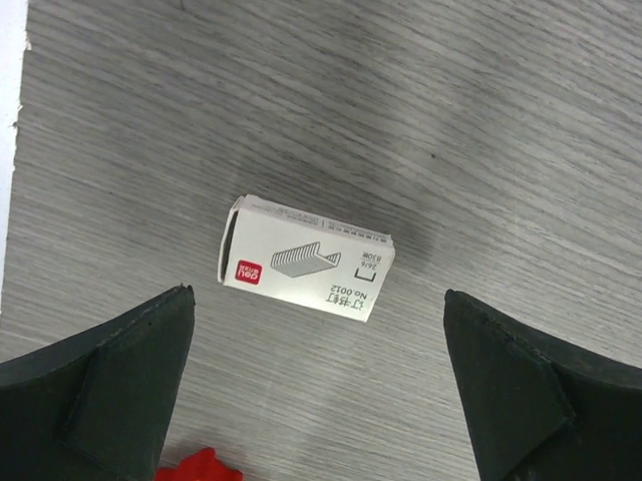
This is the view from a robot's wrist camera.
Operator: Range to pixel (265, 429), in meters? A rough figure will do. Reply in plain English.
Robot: The camera is separated from pixel (265, 429) by 0.21 m.
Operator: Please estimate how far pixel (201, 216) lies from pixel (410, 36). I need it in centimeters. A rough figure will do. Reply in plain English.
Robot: Measured in 3D, the distance from pixel (201, 216) to pixel (410, 36) is 9 cm.
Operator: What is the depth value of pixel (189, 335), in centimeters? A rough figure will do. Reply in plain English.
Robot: Pixel (189, 335) is at a depth of 14 cm.
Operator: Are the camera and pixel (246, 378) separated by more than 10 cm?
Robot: yep
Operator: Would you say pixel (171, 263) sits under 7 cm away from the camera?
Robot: nope
